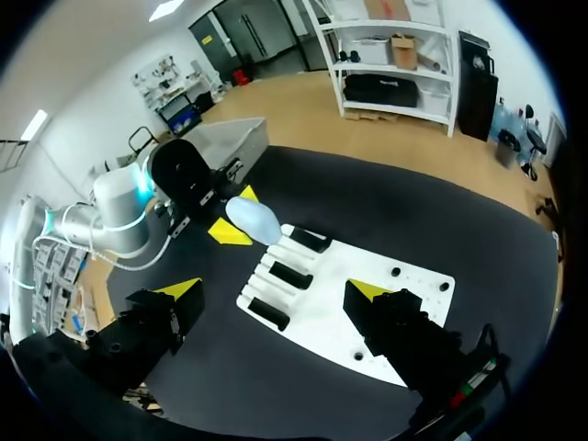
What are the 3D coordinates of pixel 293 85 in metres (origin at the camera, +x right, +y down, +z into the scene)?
(0.196, -2.130, 2.707)

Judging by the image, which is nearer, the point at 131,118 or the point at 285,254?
the point at 285,254

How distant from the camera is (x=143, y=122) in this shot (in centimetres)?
277.6

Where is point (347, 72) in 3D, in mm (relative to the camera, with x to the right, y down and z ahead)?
(732, -1583, 1639)

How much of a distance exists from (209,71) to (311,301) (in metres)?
5.172

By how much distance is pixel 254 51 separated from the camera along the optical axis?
9.669 ft

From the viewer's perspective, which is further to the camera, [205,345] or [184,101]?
[184,101]

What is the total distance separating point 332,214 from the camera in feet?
1.048

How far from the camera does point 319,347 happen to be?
206 millimetres

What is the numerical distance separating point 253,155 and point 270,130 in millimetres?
1772

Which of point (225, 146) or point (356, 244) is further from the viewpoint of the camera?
point (225, 146)

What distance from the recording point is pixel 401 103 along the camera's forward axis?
1.332m

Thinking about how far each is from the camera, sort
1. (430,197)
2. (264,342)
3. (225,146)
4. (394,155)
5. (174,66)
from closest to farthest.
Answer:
(264,342) → (430,197) → (225,146) → (394,155) → (174,66)

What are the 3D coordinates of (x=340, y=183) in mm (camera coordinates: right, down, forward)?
(110, -59, 350)

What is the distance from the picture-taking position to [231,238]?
18.8 cm

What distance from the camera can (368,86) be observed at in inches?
55.69

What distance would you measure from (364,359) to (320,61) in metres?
3.925

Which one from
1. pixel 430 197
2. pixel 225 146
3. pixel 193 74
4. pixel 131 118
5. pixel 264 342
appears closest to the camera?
pixel 264 342

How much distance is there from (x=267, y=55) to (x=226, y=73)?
1286 millimetres

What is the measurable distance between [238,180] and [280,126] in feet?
5.952

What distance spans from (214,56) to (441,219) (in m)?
5.170

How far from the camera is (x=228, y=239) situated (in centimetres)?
19.0

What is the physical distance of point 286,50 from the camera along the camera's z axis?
271.2 cm
